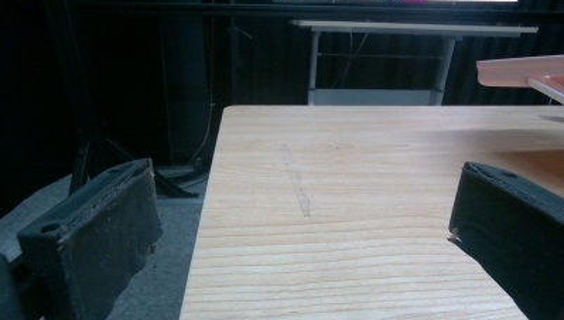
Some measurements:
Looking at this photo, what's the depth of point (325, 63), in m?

1.22 m.

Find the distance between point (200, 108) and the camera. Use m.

1.27 m.

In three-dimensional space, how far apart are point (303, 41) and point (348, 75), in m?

0.23 m.

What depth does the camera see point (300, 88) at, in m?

1.24 m.

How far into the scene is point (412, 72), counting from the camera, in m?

1.25 m.

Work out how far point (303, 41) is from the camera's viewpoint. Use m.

1.17 m.

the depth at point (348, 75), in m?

1.25 m.

